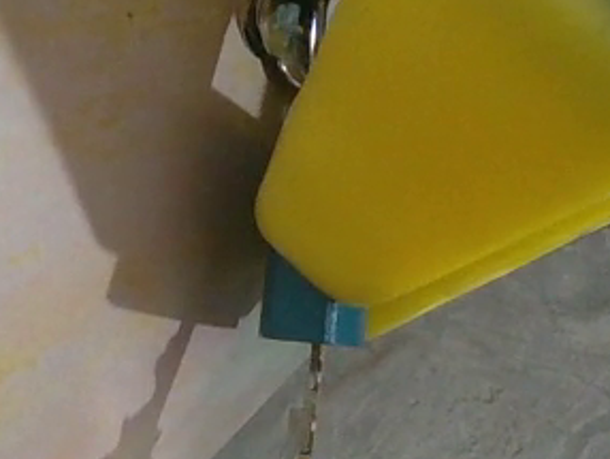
Relative to the camera, point x=131, y=3 sits at a depth of 3.2 in.
The straight-line distance between point x=480, y=359 and point x=131, y=3 is 10.4 in.
Relative to the camera, point x=480, y=359 sits at a depth of 12.6 in.
From the lens, point x=429, y=182 is about 2.9 in away.
Measured in 3D, the distance from point x=429, y=182 to point x=591, y=39 is 0.7 in.
In this image, the depth of point x=436, y=95 is roughly 2.8 in.
The depth of point x=380, y=274 is 3.1 in.
Point x=380, y=274 lies at a distance from point x=135, y=18 of about 1.4 in.
